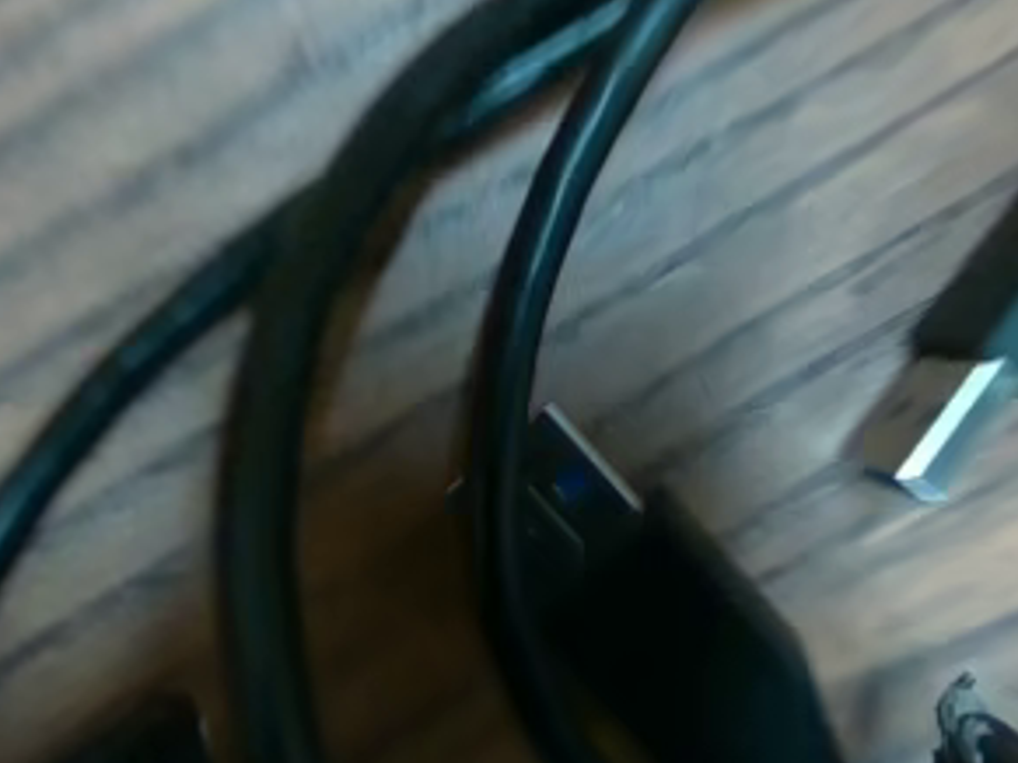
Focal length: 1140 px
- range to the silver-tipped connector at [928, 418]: 10 cm
